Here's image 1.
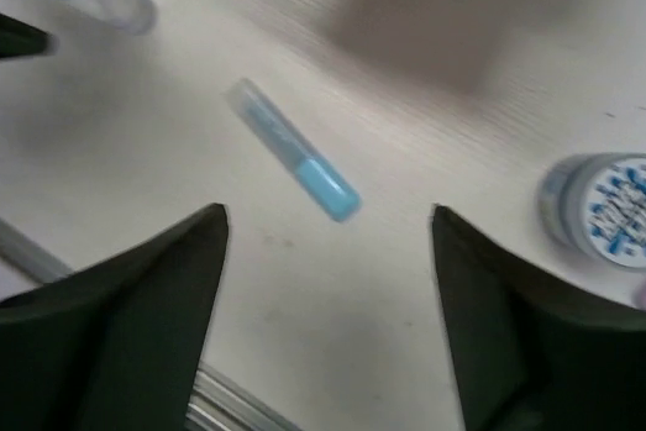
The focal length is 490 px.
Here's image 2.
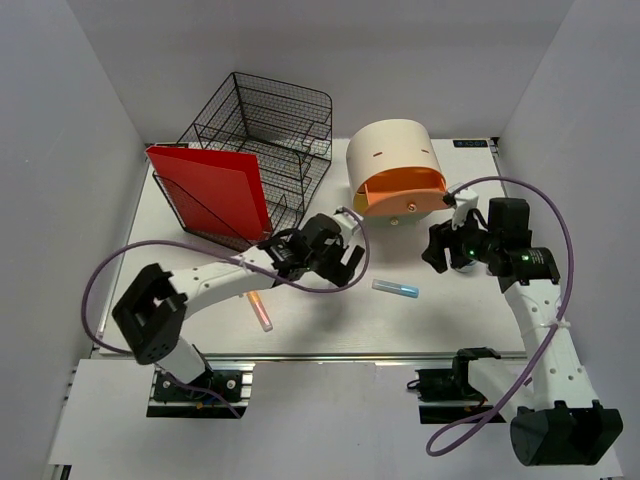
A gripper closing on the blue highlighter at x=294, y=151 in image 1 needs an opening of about 24 millimeters.
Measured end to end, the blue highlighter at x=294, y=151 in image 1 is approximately 121 millimeters.
